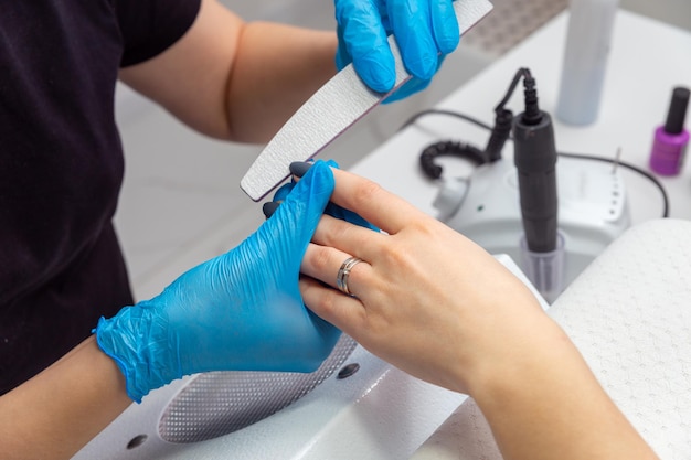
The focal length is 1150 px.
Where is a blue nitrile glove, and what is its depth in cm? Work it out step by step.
Position in the image: (231, 306)
Endpoints: (127, 378), (332, 189)
Apparent size = sqrt((332 - 127)^2 + (378 - 189)^2) = 279 px
True size: about 16.7 cm
Depth = focal length * true size / apparent size = 1150 * 16.7 / 279 = 68.8 cm
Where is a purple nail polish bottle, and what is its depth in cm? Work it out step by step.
Position in the image: (671, 137)
Endpoints: (662, 174), (682, 87)
Apparent size = sqrt((682 - 662)^2 + (174 - 87)^2) = 89 px
True size: about 7.6 cm
Depth = focal length * true size / apparent size = 1150 * 7.6 / 89 = 98.2 cm
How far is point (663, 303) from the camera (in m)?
0.673
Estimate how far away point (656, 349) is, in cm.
65.5
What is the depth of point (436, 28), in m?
0.782
